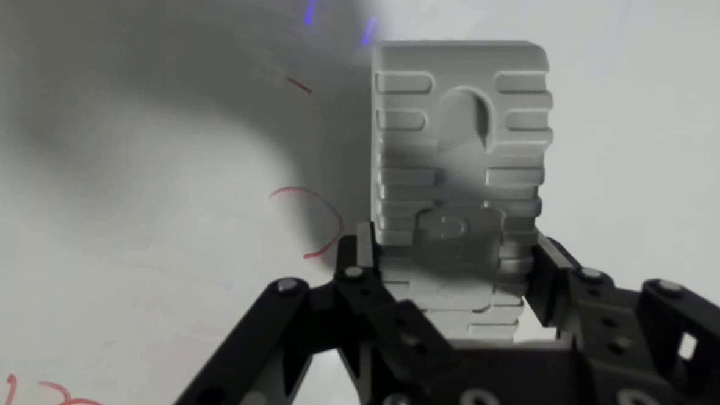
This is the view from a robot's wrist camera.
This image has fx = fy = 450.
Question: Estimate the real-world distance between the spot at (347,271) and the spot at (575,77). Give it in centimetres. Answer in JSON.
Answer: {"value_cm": 20.8}

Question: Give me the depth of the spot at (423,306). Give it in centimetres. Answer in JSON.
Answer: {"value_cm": 14.7}

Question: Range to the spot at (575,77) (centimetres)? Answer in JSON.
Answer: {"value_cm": 25.8}

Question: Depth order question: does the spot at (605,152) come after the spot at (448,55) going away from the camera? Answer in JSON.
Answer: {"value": true}

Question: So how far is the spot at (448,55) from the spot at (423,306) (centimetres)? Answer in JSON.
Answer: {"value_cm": 8.0}

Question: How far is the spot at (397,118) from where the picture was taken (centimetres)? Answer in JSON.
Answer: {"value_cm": 13.0}

